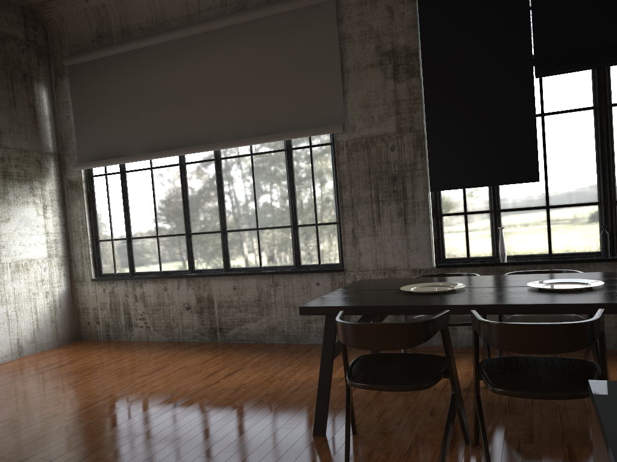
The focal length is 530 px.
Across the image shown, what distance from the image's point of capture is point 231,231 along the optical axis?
7.62 metres

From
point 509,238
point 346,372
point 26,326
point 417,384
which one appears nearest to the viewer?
point 417,384

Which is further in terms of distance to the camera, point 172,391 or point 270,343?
point 270,343

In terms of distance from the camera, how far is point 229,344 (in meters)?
7.51

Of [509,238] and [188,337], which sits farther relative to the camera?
[188,337]

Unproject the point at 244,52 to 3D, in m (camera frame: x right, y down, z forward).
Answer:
(-0.86, -2.63, 7.17)

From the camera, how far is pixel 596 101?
5.76 m

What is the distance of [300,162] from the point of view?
7141 mm

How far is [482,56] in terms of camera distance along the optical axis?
609 centimetres

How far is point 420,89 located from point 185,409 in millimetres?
4436

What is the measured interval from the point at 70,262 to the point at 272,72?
4544 millimetres

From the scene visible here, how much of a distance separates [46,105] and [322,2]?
4.72 meters

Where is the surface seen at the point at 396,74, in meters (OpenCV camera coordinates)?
(1.07, -2.10, 6.46)

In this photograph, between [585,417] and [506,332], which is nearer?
[506,332]

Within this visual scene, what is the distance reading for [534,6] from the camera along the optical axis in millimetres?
5850

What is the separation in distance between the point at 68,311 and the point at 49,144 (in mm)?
2678

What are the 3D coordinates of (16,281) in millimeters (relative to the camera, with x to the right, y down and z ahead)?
(-4243, 490, 7762)

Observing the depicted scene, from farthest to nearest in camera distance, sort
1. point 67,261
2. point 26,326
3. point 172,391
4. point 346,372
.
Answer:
point 67,261 > point 26,326 > point 172,391 > point 346,372

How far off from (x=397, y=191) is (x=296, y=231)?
4.89 ft

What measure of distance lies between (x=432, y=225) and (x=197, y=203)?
11.2 ft

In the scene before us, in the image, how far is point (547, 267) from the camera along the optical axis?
598 cm

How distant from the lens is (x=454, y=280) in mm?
4929

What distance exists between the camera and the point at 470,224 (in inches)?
251
